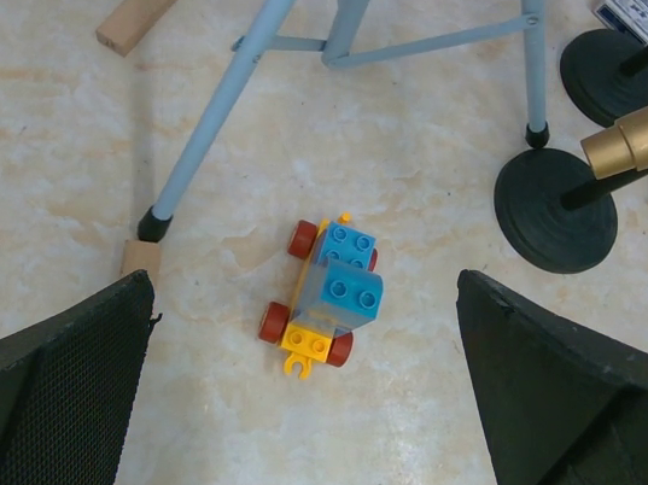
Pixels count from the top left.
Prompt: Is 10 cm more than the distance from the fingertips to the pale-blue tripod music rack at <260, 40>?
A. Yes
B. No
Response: B.

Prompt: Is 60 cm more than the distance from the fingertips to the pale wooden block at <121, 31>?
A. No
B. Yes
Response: B.

